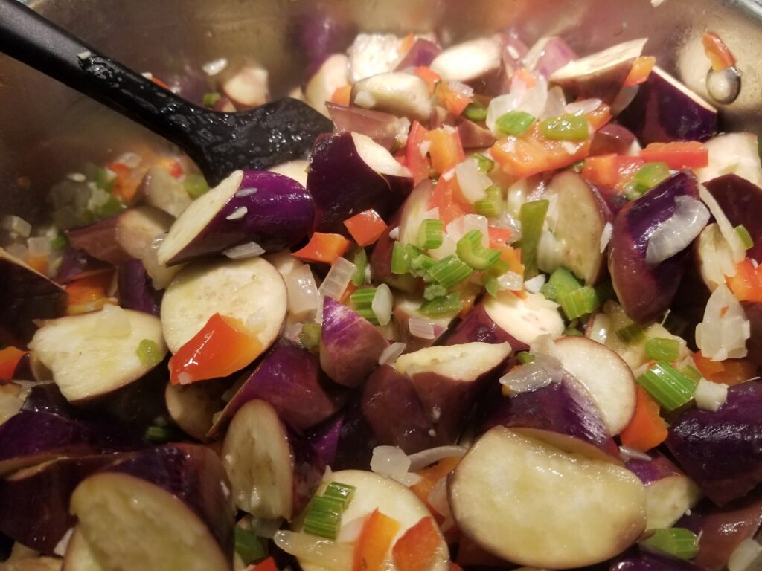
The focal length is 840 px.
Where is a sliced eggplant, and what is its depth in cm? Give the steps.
Location: (240, 218)
Endpoints: (159, 247), (309, 196)
Span in pixels = √((309 - 159)² + (247 - 196)²) = 158 px
Physical span ≈ 5.2 cm
Distance from the camera = focal length × physical span / span in pixels = 840 × 5.2 / 158 = 27.6 cm
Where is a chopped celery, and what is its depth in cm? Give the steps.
Location: (531, 233)
Endpoints: (527, 279), (535, 200)
Span in pixels = √((535 - 527)² + (279 - 200)²) = 79 px
Physical span ≈ 2.8 cm
Distance from the camera = focal length × physical span / span in pixels = 840 × 2.8 / 79 = 29.8 cm
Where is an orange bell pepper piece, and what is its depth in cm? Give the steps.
Location: (214, 352)
Endpoints: (169, 374), (251, 334)
Span in pixels = √((251 - 169)² + (374 - 334)²) = 91 px
Physical span ≈ 2.8 cm
Distance from the camera = focal length × physical span / span in pixels = 840 × 2.8 / 91 = 25.8 cm
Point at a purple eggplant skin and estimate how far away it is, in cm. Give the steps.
Location: (633, 247)
Endpoints: (633, 320), (664, 181)
Span in pixels = √((664 - 633)² + (320 - 181)²) = 142 px
Physical span ≈ 4.6 cm
Distance from the camera = focal length × physical span / span in pixels = 840 × 4.6 / 142 = 27.2 cm
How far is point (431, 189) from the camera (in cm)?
29.3
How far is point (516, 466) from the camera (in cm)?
24.3
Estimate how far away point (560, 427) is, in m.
0.241
